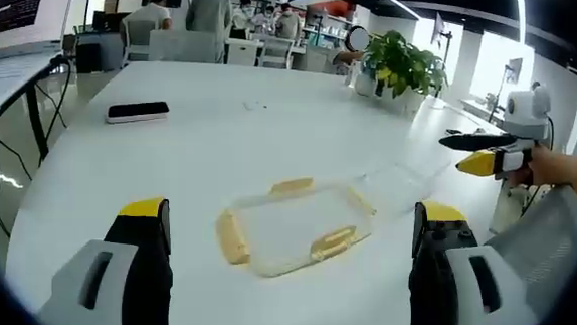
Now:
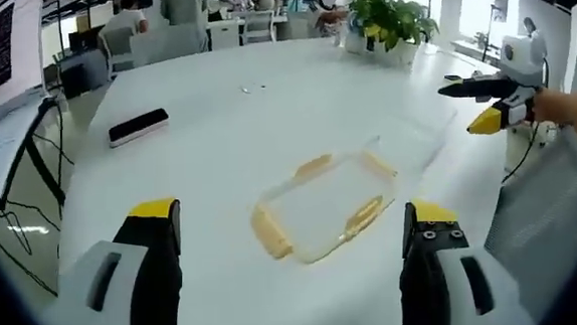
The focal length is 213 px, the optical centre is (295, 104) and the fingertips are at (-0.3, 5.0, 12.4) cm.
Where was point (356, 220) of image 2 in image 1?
[322, 245]
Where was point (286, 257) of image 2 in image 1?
[243, 264]
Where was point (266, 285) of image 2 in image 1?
[215, 287]
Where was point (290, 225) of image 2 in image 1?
[254, 236]
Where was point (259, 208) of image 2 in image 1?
[228, 212]
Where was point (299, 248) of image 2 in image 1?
[258, 260]
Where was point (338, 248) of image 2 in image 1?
[299, 269]
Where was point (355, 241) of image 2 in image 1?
[319, 266]
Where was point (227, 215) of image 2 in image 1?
[196, 212]
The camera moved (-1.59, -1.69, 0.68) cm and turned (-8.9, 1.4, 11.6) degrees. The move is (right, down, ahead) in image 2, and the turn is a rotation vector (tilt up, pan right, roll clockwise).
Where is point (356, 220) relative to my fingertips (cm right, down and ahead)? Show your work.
Same point in image 1: (322, 245)
Lens distortion: too large to triangulate
Estimated depth: about 19.4 cm
Right of the camera: about 6.5 cm
Down from the camera: about 12.2 cm
Offset = (right, down, depth) - fingertips = (6.5, 12.2, 19.4) - (-0.3, 5.0, 12.4) = (6.8, 7.2, 7.0) cm
Between the fingers? no
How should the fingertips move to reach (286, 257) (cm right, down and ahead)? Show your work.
Same point in image 1: (243, 264)
Lens distortion: too large to triangulate
Estimated depth: about 17.7 cm
Right of the camera: about -0.8 cm
Down from the camera: about 15.5 cm
Offset = (right, down, depth) - fingertips = (-0.8, 15.5, 17.7) - (-0.3, 5.0, 12.4) = (-0.5, 10.5, 5.3) cm
Between the fingers? no
